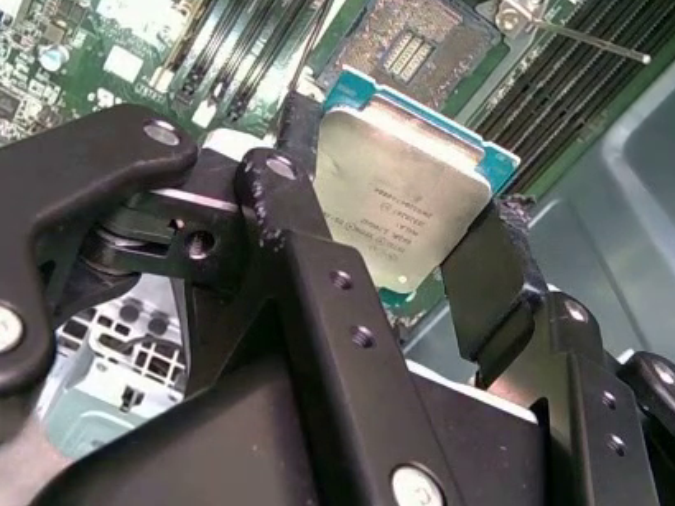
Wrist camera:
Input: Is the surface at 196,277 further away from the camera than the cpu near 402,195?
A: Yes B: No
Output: B: No
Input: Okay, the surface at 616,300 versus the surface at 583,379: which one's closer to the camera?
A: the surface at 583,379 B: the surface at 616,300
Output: A: the surface at 583,379
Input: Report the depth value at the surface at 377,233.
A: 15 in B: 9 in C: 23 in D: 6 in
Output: D: 6 in
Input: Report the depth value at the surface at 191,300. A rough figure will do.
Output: 4 in
